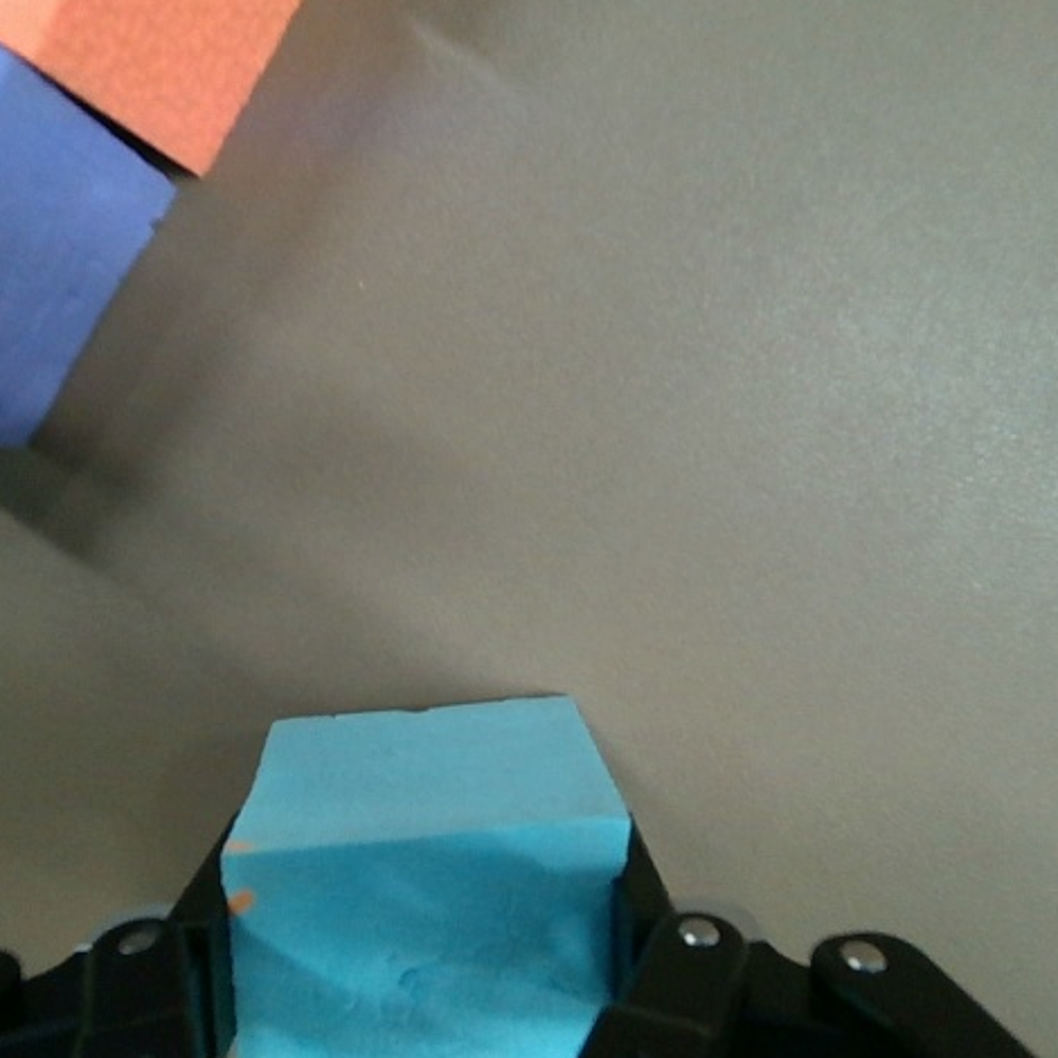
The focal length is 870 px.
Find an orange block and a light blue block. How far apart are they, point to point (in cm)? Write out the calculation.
Orange block: at (165, 57), depth ≈ 13.9 cm
Light blue block: at (426, 861), depth ≈ 12.4 cm
Offset in the image plane ≈ 13.1 cm
Depth offset = 13.9 − 12.4 = 1.5 cm
Total distance = √(offset in the image plane² + depth offset²) = √(13.1² + 1.5²) = 13.2 cm
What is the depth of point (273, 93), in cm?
16.5
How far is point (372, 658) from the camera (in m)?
0.178
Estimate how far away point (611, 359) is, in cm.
16.8
